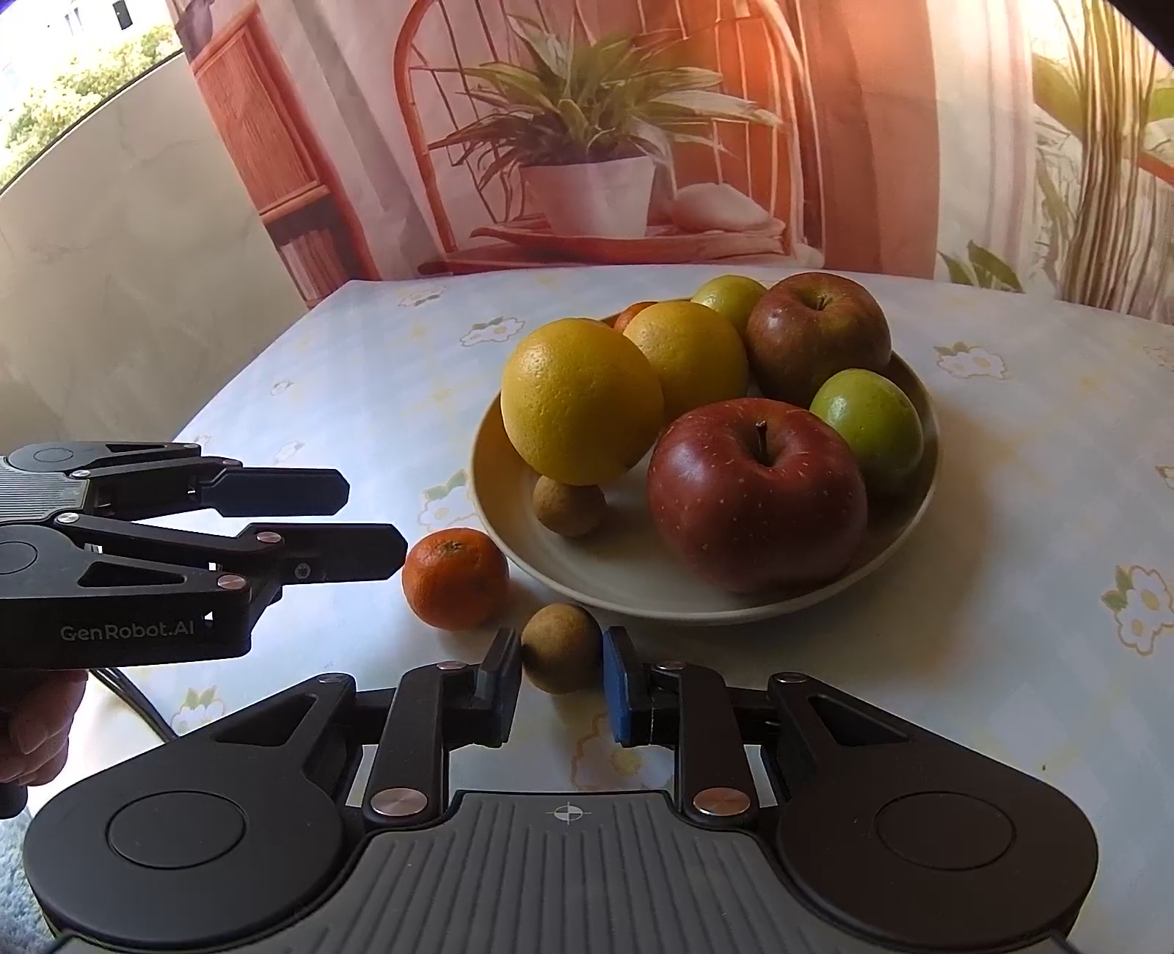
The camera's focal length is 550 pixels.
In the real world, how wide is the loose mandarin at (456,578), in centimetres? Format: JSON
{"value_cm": 3.9}
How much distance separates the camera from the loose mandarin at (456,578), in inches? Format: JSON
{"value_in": 7.3}
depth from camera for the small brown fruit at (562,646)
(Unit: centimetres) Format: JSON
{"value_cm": 13.8}
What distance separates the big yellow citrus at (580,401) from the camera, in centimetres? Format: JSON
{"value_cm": 16.8}
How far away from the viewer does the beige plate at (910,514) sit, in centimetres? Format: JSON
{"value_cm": 15.6}
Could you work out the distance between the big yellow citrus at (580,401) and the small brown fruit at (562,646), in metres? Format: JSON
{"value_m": 0.075}
